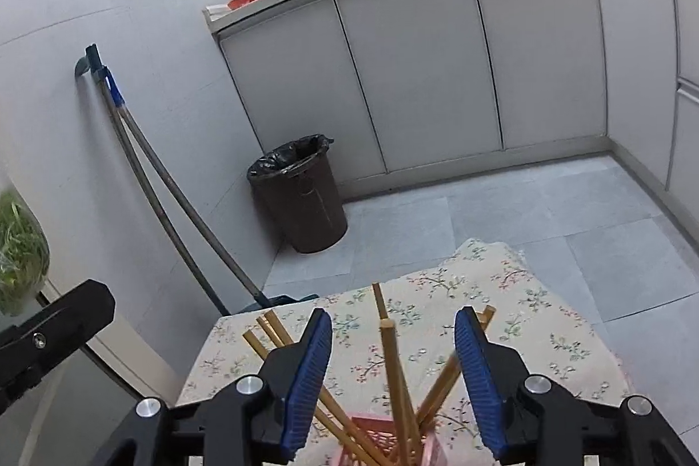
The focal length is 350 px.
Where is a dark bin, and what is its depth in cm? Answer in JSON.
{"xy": [295, 182], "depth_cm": 94.5}
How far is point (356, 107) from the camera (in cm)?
106.5
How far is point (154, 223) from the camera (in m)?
0.627
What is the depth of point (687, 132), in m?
0.599
